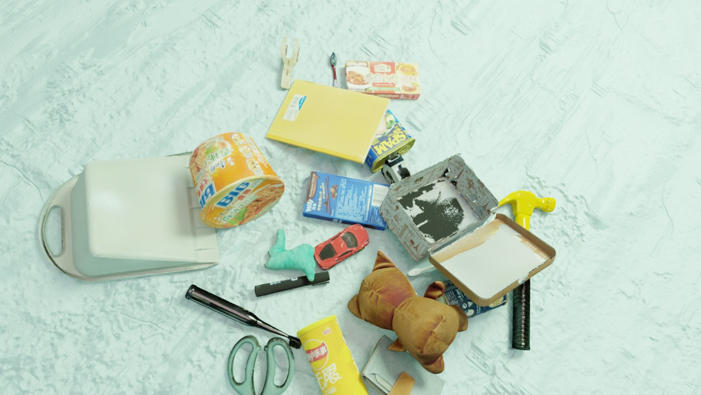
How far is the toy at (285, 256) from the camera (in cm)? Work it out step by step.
Endpoints: (268, 250), (316, 264)
True span ~ 8.7 cm
Span in the image = sqrt((316 - 268)**2 + (264 - 250)**2) = 50 px
Focal length ~ 500 px
Distance = focal length * true span / span in the image = 500 * 8.7 / 50 = 87.0 cm
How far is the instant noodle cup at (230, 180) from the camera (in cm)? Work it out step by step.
Endpoints: (192, 181), (283, 181)
True span ~ 15.7 cm
Span in the image = 283 - 192 = 91 px
Distance = focal length * true span / span in the image = 500 * 15.7 / 91 = 86.3 cm
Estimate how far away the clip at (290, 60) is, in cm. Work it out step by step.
Endpoints: (295, 39), (288, 89)
True span ~ 10.0 cm
Span in the image = sqrt((295 - 288)**2 + (89 - 39)**2) = 50 px
Distance = focal length * true span / span in the image = 500 * 10.0 / 50 = 100.0 cm
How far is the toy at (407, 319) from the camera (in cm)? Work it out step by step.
Endpoints: (361, 283), (455, 337)
True span ~ 18.0 cm
Span in the image = sqrt((455 - 361)**2 + (337 - 283)**2) = 108 px
Distance = focal length * true span / span in the image = 500 * 18.0 / 108 = 83.3 cm
